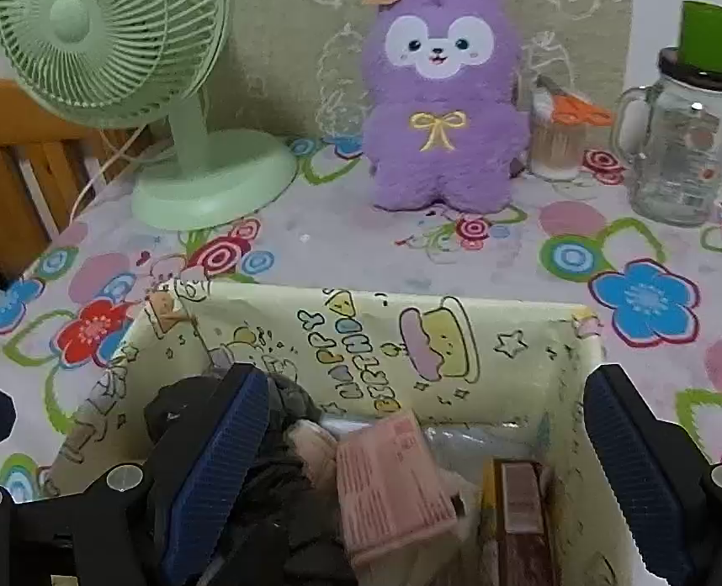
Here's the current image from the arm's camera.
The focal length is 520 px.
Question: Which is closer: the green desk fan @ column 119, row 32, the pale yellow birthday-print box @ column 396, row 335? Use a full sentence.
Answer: Depth-wise, of the green desk fan @ column 119, row 32 and the pale yellow birthday-print box @ column 396, row 335, the nearer is the pale yellow birthday-print box.

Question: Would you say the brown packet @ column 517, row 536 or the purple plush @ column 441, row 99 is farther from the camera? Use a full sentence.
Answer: Comparing the purple plush @ column 441, row 99 and the brown packet @ column 517, row 536, the more distant object is the purple plush.

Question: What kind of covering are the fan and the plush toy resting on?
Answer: A floral tablecloth

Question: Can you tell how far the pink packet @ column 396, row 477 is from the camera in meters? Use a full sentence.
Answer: The pink packet @ column 396, row 477 lies at roughly 0.19 m from the camera.

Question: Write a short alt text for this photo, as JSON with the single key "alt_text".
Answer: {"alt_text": "A gripper over an open patterned box on a flowery table, with a fan, a plush toy and a glass jar behind it"}

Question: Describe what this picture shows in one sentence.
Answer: A black and blue gripper is held over an open pale yellow box of assorted items on a flower-patterned table, with a green fan, a purple plush toy and a glass mug jar in the background.

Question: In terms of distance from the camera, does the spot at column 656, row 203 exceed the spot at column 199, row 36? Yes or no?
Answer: yes

